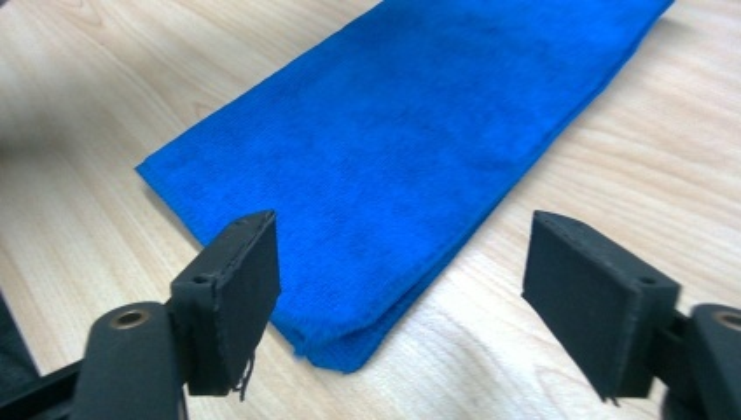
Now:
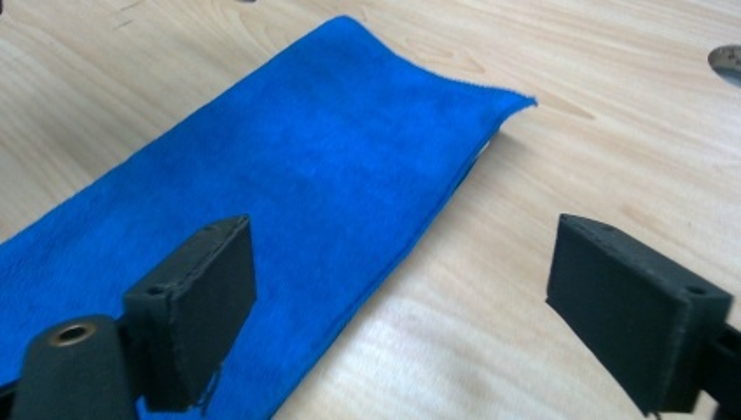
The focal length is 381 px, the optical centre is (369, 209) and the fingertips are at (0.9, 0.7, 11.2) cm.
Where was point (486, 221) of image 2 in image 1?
[661, 81]
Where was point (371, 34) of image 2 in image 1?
out of view
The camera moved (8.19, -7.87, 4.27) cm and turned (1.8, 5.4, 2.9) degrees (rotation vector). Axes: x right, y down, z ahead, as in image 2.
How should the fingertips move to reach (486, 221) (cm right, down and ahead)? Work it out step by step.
In image 1: (661, 81)
Lens distortion: small
Corrected for the turn = (661, 81) rotated by (-1.8, -5.4, -2.9) degrees = (599, 89)
Shift in y = 89 - 221 = -132 px
Pixels from centre = 89 - 209 = -120 px
Depth = (focal length * move down - pixels from centre * move ahead) / shift = (381 * (-7.87) - (-120) * 4.27) / (-132) = (-2998.47 - (-512.4)) / (-132) = -2486.07 / (-132) = 18.8 cm
Right of the camera = (x - centre x) * depth / focal length = (486 - 369) * 18.8 / 381 = 5.8 cm
Down from the camera = (y - centre y) * depth / focal length = (221 - 209) * 18.8 / 381 = 0.6 cm
Offset = (right, down, depth) - fingertips = (5.8, 0.6, 18.8) - (0.9, 0.7, 11.2) = (4.9, -0.1, 7.6) cm
Would the fingertips close on that exact spot? no
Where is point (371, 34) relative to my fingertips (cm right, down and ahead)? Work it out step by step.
In image 1: out of view, so can't triangulate
Estimated depth ≈ 25.0 cm
Right of the camera = (x - centre x) * depth / focal length = (371 - 369) * 25.0 / 381 = 0.1 cm
Down from the camera = (y - centre y) * depth / focal length = (34 - 209) * 25.0 / 381 = -11.5 cm
Offset = (right, down, depth) - fingertips = (0.1, -11.5, 25.0) - (0.9, 0.7, 11.2) = (-0.8, -12.2, 13.8) cm
Would the fingertips close on that exact spot? no
